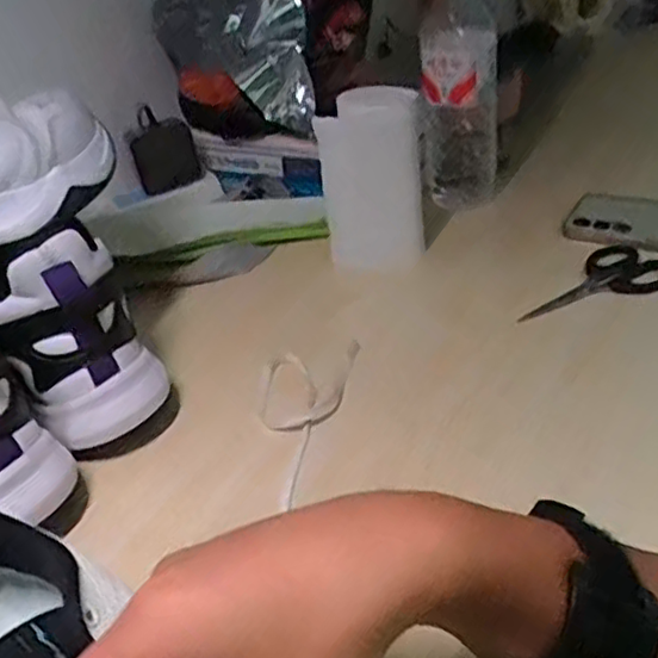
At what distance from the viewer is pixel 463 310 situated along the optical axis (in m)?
0.54

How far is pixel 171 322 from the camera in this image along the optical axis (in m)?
0.60

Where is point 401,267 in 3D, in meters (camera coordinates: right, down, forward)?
(0.062, -0.052, 0.629)

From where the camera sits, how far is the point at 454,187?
730 mm

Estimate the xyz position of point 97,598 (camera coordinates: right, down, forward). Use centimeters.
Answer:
(-8.9, 10.4, 28.8)

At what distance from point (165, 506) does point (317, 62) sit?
0.55 m

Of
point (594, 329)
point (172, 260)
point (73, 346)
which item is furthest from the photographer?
point (172, 260)

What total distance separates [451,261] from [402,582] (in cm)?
54.9

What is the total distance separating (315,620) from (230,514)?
0.22 meters

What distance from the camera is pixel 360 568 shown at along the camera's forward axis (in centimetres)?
23.2

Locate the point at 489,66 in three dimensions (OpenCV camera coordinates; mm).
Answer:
(147, -241, 672)

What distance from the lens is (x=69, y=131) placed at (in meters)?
0.47

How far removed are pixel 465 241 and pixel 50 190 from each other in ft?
1.41

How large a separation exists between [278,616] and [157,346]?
1.248ft

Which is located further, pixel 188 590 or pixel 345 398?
pixel 345 398

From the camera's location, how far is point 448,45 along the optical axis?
0.62 m

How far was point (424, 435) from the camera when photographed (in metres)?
0.48

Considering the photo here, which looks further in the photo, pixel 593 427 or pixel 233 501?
pixel 593 427

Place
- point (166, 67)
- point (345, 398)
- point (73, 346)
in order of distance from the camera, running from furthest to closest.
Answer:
point (166, 67), point (345, 398), point (73, 346)

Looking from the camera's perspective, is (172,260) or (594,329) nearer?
(594,329)

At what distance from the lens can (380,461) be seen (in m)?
0.47

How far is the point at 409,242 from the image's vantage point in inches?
24.97

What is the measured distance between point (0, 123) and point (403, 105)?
30.0 cm
